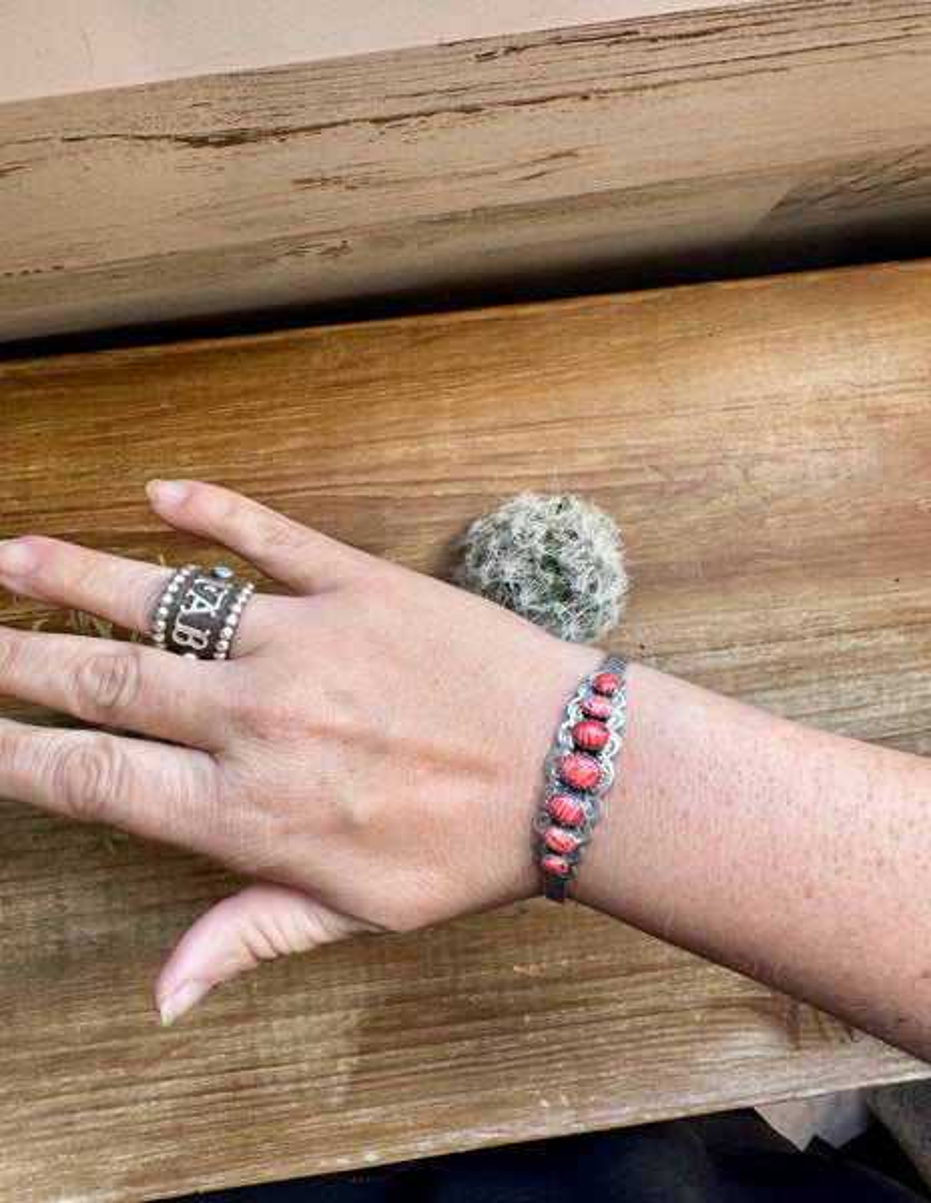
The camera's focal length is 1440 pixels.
Identify whichever of point (x=681, y=67) and point (x=847, y=600) lies farther from the camera.
point (x=847, y=600)

How far apart are point (x=847, y=600) and the silver ring at (x=199, y=612) in real space, point to point, in centimeters?
15.5 centimetres

Tell me the distance from the viewpoint to the silver ring at (x=199, y=612). (Unit: centimeters)
30.8 centimetres

Would you say point (x=73, y=448) sits under 60 centimetres away from the camera? True or false?
true

In this picture, how far from the camera is point (x=470, y=161), in centimeters?
31.1 centimetres

